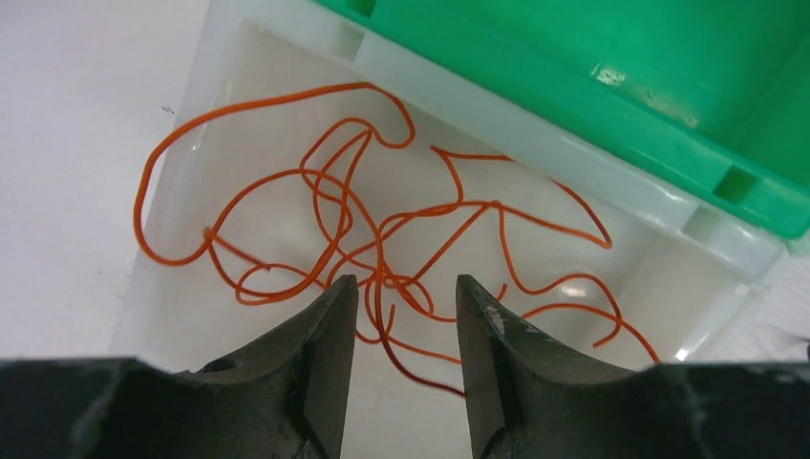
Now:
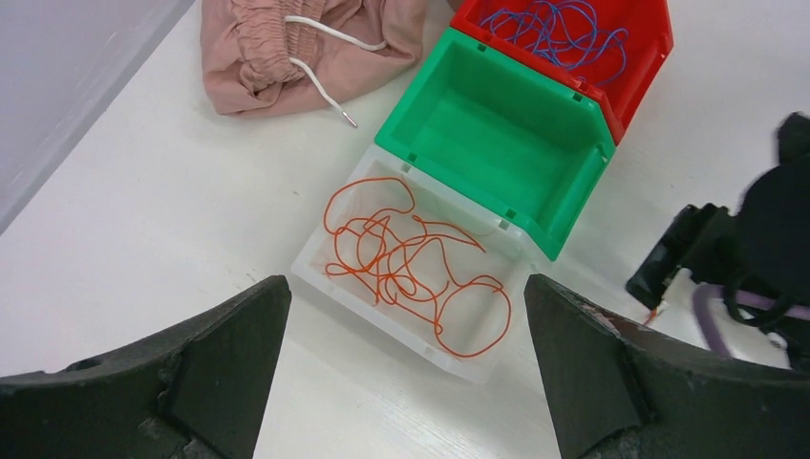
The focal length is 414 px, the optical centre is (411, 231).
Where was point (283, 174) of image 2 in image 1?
[131, 68]
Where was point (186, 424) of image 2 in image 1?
on the gripper
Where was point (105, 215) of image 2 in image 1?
out of view
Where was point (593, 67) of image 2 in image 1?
out of view
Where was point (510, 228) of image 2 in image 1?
[722, 232]
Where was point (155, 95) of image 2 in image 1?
out of view
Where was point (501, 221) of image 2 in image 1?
[697, 212]
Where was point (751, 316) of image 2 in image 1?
out of view
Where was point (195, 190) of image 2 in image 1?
out of view
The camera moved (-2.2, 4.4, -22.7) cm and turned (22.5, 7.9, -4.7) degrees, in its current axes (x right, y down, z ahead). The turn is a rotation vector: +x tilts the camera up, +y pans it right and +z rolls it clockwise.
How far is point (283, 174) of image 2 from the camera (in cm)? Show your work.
In image 1: (131, 68)
Lens distortion: small
With the camera's turn undone = (131, 68) rotated by (-22.5, -7.9, 4.7) degrees = (77, 206)
Disparity in x = 77 - 283 = -206 px
Pixels from centre = 77 - 411 = -334 px
Depth = (focal length * move right - pixels from centre * move ahead) / disparity = (414 * (-2.2) - (-334) * (-22.7)) / (-206) = (-910.8 - 7581.8) / (-206) = -8492.6 / (-206) = 41.2 cm
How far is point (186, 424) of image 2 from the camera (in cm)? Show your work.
In image 1: it moves with the camera, so can't triangulate
Estimated depth ≈ 8.0 cm
